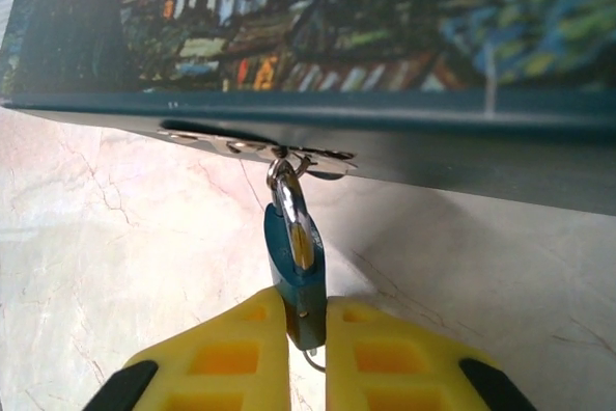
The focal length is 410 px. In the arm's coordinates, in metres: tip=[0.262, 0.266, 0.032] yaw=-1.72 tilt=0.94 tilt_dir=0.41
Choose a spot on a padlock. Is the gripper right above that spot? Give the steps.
Padlock: pixel (294, 261)
Going straight down, the gripper lands at: (307, 317)
Error right in the image ≈ 0.008 m, ignoring height (the point only appears left of the landing spot because of the viewpoint)
Error up in the image ≈ 0.011 m
Image right, in the arm's axes = (cos(yaw), sin(yaw)) = (cos(-1.72), sin(-1.72)) = (-0.149, -0.989)
Image up, in the arm's axes = (-sin(yaw), cos(yaw)) = (0.989, -0.149)
Move = error right × image right + error up × image up = 0.008 × (-0.149, -0.989) + 0.011 × (0.989, -0.149) = (0.010, -0.010) m
Goal = tip + move = (0.262, 0.266) + (0.010, -0.010) = (0.272, 0.256) m
Length of the move = √(0.010² + (-0.010)²) = 0.014 m
Lined up (within 0.02 m)? 0.014 < 0.02, so yes
